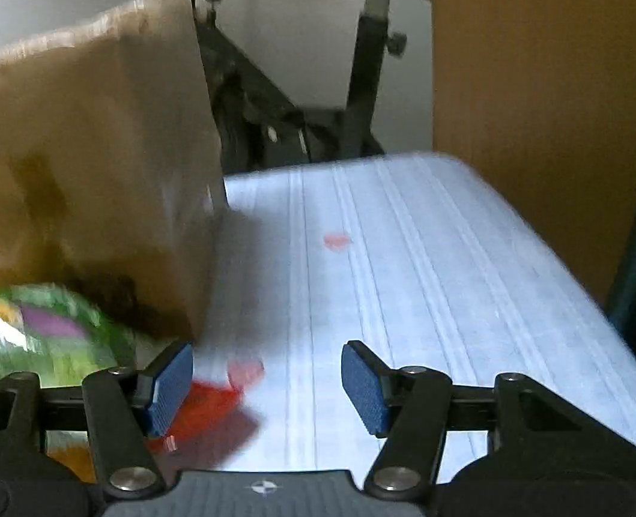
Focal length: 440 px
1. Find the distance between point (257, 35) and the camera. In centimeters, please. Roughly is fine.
It's 134 cm away.
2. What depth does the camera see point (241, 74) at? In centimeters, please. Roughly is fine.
Looks like 112 cm.
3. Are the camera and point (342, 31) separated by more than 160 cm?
no
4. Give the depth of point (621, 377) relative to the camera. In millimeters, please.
Estimated at 248 mm.
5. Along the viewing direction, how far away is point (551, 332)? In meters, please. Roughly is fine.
Depth: 0.29 m.
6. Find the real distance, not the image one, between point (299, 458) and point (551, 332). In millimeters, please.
About 193 mm.
